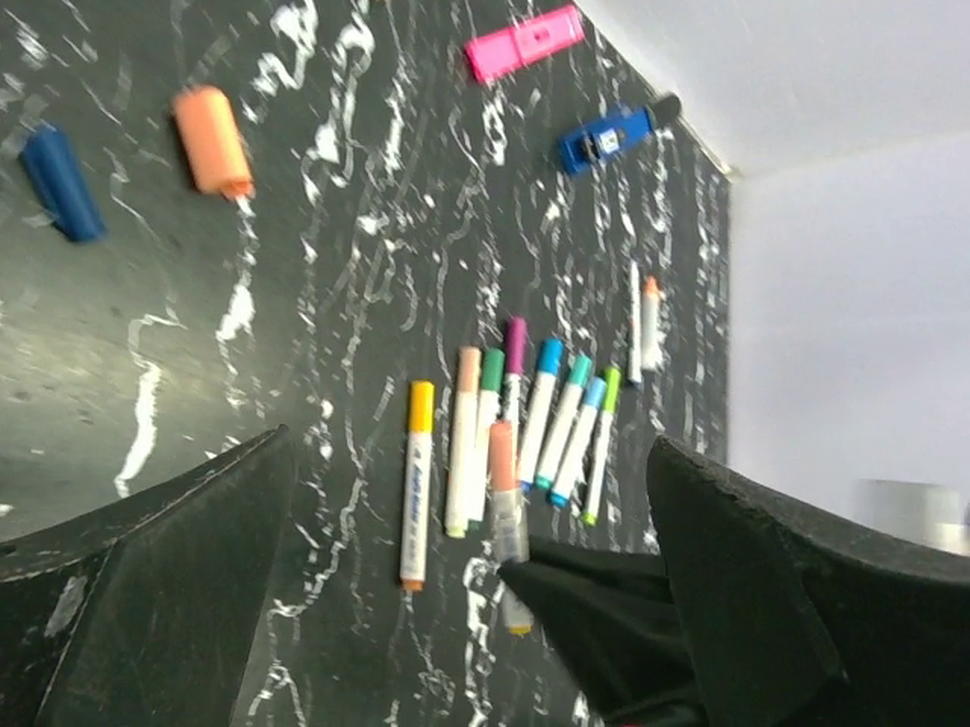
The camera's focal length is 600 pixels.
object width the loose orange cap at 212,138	2.5 cm
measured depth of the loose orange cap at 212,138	25.3 cm
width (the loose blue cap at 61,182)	1.8 cm
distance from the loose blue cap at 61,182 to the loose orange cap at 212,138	6.2 cm
